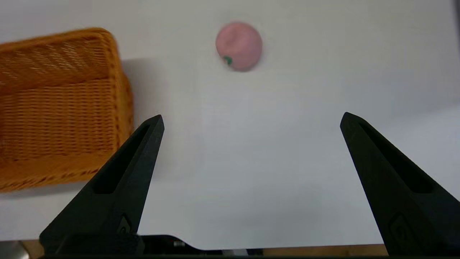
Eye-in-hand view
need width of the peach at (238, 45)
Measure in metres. It's about 0.073m across.
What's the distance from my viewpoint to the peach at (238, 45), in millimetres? It's about 328mm away.
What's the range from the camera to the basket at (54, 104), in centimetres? Approximately 38.2cm.
